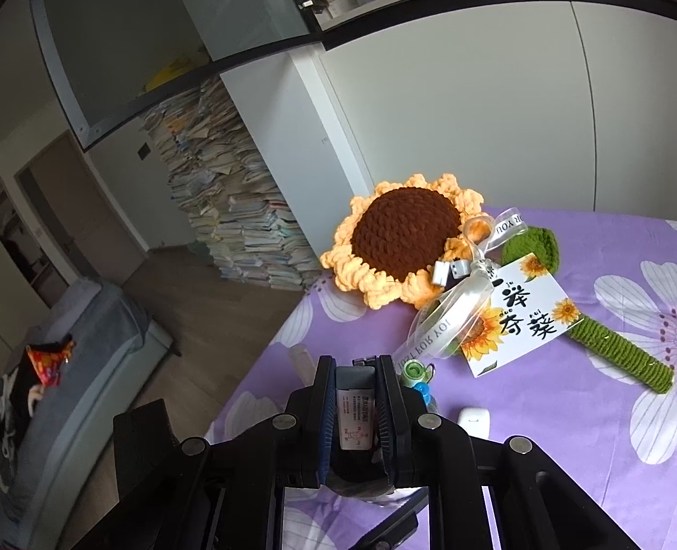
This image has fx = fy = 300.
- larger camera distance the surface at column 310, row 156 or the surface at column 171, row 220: surface at column 171, row 220
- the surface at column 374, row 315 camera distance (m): 0.33
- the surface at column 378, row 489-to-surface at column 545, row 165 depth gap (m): 0.34
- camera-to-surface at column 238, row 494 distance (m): 0.05
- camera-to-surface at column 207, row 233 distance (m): 1.45
